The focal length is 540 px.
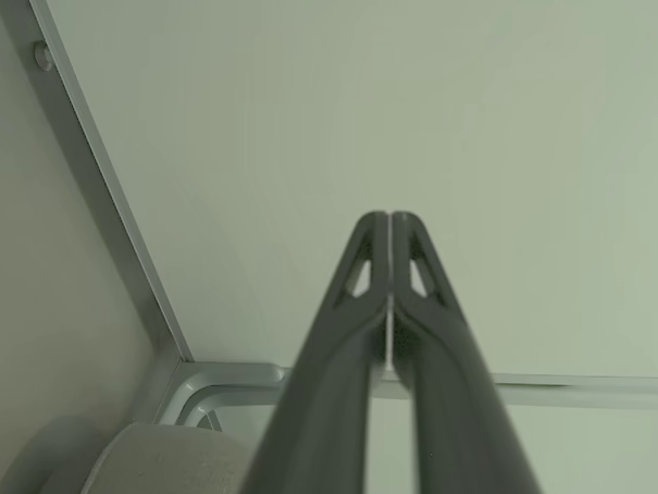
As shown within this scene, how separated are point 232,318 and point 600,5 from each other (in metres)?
0.694

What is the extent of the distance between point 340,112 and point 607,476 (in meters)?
0.877

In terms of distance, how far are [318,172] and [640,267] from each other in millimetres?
449

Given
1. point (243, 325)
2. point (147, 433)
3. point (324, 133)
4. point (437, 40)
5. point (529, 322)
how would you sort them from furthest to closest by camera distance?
point (243, 325)
point (529, 322)
point (147, 433)
point (324, 133)
point (437, 40)

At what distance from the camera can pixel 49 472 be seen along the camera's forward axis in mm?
757

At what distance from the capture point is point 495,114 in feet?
1.910

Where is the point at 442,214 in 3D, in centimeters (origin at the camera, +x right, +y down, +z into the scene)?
(15.2, -4.3, 69.2)

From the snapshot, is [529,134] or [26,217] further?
[26,217]

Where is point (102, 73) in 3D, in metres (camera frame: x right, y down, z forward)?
(-0.271, -0.210, 0.643)

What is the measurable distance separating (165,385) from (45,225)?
0.431 meters

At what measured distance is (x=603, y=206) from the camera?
631 millimetres

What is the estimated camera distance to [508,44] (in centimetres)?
52.7

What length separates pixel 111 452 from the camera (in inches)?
26.96

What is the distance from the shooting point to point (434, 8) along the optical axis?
1.708 feet

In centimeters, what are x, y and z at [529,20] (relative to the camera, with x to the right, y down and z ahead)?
(20.4, -23.1, 50.5)

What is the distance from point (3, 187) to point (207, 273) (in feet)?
0.968

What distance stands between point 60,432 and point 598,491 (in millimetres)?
967

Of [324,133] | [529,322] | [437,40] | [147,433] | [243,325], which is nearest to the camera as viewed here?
[437,40]

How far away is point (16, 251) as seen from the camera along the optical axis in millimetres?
688

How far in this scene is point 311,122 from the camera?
2.093 feet

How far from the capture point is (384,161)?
2.149 ft

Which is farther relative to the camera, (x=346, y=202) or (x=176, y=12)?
(x=346, y=202)

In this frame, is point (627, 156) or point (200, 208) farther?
point (200, 208)
